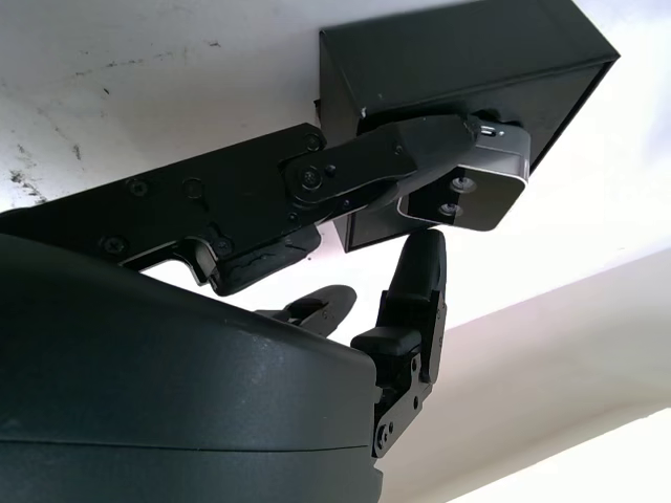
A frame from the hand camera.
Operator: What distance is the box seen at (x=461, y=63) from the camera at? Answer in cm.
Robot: 11.9 cm
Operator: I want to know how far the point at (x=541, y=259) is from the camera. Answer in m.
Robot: 0.478 m
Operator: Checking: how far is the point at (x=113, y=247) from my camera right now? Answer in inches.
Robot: 2.9 in
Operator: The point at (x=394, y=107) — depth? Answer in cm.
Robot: 11.1 cm
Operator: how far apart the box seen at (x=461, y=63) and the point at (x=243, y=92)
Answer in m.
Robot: 0.070 m
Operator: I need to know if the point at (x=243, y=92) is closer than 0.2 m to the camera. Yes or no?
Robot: Yes
